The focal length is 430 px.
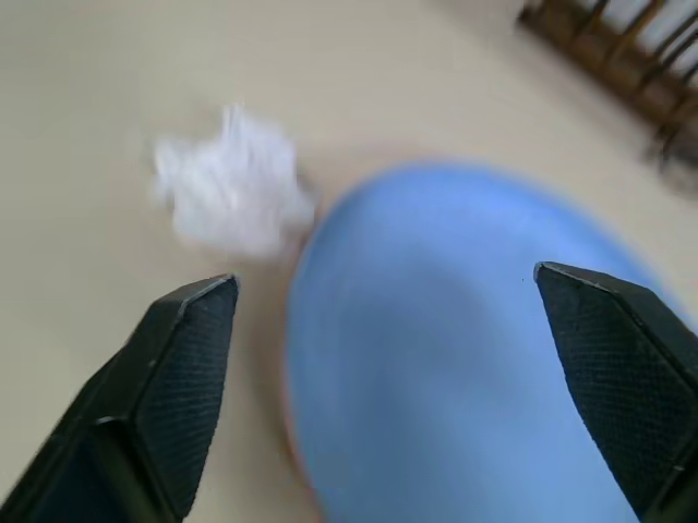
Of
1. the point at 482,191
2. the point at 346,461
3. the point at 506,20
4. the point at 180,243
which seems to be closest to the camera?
the point at 346,461

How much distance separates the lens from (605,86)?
0.388 metres

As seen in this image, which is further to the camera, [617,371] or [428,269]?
[428,269]

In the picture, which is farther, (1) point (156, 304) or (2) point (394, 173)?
(2) point (394, 173)

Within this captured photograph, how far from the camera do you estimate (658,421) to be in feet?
0.206

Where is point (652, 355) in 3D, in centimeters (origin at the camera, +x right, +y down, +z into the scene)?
(4.5, 1.4, 6.4)

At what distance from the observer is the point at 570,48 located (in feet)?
1.267

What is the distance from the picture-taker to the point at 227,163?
15.7cm

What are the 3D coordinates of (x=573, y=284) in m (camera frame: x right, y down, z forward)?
(0.046, 0.005, 0.087)

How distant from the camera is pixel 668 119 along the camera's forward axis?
1.235ft

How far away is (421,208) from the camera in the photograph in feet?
0.629

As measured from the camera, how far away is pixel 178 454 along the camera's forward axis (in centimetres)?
6.6

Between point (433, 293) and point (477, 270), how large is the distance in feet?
0.102

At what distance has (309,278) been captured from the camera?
15.1 centimetres

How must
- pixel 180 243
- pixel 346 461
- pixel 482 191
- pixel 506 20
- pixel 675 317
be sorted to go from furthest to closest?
pixel 506 20
pixel 482 191
pixel 180 243
pixel 346 461
pixel 675 317

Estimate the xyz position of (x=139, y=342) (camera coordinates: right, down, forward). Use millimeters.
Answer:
(-32, 13, 66)

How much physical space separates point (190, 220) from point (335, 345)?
7.1cm

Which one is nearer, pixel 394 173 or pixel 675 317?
pixel 675 317

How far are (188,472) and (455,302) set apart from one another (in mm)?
135

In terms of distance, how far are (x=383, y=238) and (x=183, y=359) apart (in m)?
0.119

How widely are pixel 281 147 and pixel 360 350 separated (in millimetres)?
79

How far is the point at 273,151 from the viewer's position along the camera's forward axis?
15.8 cm

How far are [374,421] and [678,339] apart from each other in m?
0.096
